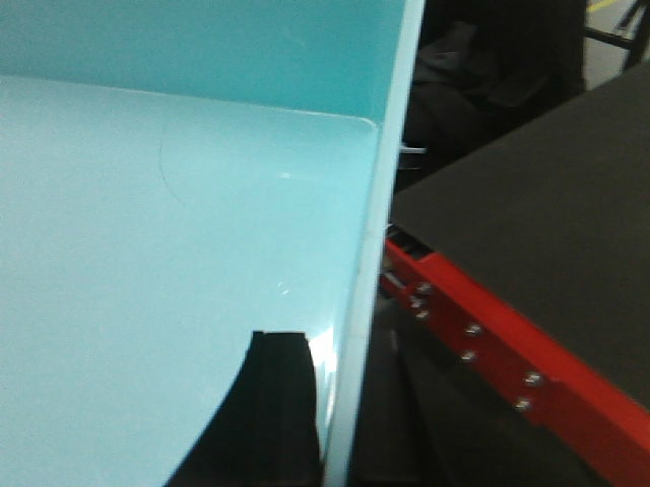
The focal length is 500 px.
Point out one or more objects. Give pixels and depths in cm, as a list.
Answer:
- belt [528, 224]: 57.8 cm

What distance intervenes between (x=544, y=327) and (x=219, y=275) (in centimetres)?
37.4

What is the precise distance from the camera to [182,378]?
0.596ft

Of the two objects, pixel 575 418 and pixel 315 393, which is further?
pixel 575 418

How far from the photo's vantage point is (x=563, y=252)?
54.0 cm

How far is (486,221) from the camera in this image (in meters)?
0.59

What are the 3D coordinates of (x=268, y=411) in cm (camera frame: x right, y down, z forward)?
(-0.9, 3.0, 8.3)

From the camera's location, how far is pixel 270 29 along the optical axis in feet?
0.66

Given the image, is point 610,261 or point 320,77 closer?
point 320,77

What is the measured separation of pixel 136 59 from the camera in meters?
0.21

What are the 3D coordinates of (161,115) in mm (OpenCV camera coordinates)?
(-71, -50, 220)

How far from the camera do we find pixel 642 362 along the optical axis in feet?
1.38

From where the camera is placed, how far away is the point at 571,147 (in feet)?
2.23

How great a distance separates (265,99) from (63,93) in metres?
0.09

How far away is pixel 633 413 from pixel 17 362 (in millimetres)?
411

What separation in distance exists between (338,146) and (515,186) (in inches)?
18.89

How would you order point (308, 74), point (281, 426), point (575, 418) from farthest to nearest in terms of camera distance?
1. point (575, 418)
2. point (308, 74)
3. point (281, 426)

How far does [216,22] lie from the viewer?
0.665ft
